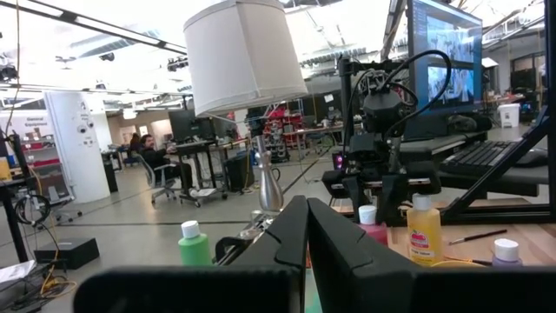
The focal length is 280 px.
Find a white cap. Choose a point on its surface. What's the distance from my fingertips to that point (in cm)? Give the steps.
Where the fingertips would meet: at (306, 208), depth ≈ 11.0 cm
White cap: at (506, 247), depth ≈ 31.0 cm
Ahead = object depth − fingertip depth = 31.0 − 11.0 = 20.0 cm
Right of the fingertips ≈ 24.2 cm
Down from the fingertips ≈ 7.9 cm
Distance = √(ahead² + right² + down²) = √(20.0² + 24.2² + 7.9²) = 32.4 cm
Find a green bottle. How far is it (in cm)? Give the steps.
Position in the image: (194, 243)
Edges: (179, 246), (208, 241)
Apparent size = √((208 − 179)² + (246 − 241)²) = 29 px
Physical size ≈ 4.0 cm
Depth = focal length × physical size / apparent size = 280 × 4.0 / 29 = 38.6 cm
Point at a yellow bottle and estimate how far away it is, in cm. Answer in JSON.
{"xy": [423, 216], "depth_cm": 40.4}
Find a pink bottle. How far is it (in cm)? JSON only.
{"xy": [366, 211], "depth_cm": 40.0}
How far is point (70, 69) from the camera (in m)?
4.360
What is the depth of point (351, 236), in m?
0.072
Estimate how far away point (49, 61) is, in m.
4.265
